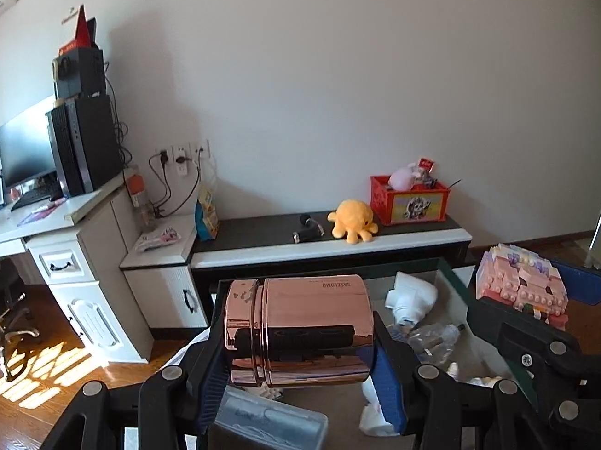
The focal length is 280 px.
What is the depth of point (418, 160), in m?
1.265
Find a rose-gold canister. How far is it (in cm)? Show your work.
Location: (289, 331)
Edge pixels: (225, 334), (372, 328)
Span in the image = √((372 − 225)² + (334 − 328)²) = 147 px
True span ≈ 4.9 cm
Depth = focal length × true span ÷ span in the image = 280 × 4.9 ÷ 147 = 9.3 cm
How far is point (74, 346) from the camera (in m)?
1.068
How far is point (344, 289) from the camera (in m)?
0.100
